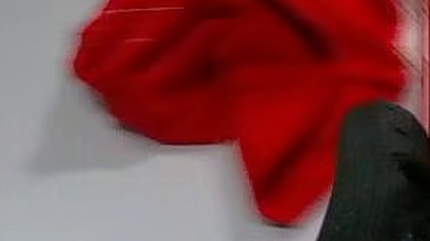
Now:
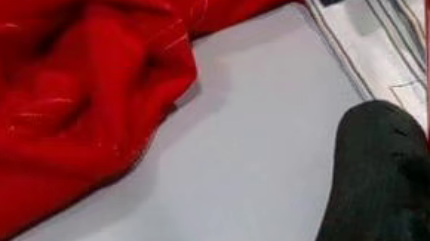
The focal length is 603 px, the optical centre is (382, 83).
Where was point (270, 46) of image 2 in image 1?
hidden
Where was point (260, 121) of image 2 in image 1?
hidden
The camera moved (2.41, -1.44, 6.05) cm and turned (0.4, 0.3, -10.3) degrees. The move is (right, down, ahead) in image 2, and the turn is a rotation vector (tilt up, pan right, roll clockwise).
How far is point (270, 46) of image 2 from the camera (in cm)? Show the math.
In image 1: hidden, so can't triangulate
Depth ≈ 30.3 cm
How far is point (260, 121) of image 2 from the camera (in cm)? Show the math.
In image 1: hidden, so can't triangulate
Depth ≈ 25.5 cm
